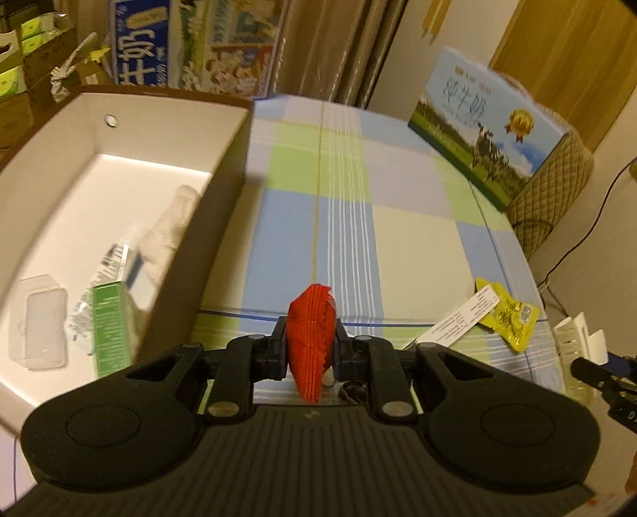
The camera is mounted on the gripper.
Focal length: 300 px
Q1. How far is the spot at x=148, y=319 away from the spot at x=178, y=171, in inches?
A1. It comes to 10.9 inches.

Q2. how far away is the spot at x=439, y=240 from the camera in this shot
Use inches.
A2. The spot at x=439, y=240 sits about 15.4 inches away.

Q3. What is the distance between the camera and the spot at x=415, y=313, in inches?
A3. About 12.4 inches from the camera.

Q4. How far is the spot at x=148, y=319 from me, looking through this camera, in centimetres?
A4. Roughly 13.2 centimetres.

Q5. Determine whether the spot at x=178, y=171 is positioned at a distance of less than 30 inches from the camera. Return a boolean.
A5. True

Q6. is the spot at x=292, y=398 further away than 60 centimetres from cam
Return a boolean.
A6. False

